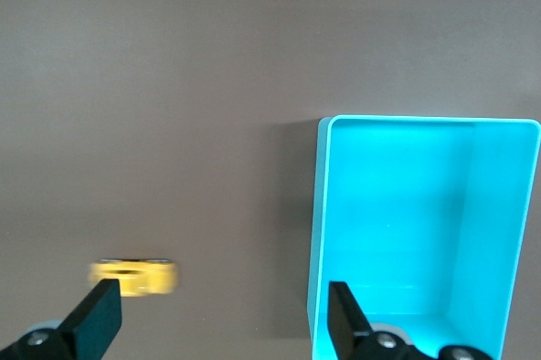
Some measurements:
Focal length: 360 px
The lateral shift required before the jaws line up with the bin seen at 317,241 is 9.9 centimeters to the right.
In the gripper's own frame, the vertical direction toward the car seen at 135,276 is down.
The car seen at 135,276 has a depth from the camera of 52.2 centimeters.
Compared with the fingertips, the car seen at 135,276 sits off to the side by 15.6 centimeters to the left.
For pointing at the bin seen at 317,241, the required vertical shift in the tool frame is down.
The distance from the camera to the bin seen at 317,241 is 45.3 centimeters.
